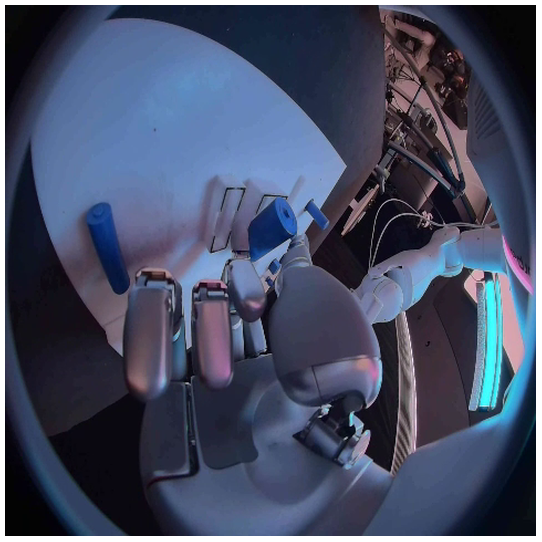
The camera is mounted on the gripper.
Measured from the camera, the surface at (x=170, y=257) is 108 mm away.
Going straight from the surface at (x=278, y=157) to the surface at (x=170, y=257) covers 118 mm.
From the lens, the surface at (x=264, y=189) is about 117 mm away.
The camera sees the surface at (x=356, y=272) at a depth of 2156 mm.
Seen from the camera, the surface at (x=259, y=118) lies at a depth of 82 mm.
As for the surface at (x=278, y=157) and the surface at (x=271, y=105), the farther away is the surface at (x=278, y=157).
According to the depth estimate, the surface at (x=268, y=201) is 121 mm from the camera.
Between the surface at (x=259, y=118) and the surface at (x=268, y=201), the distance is 54 mm.
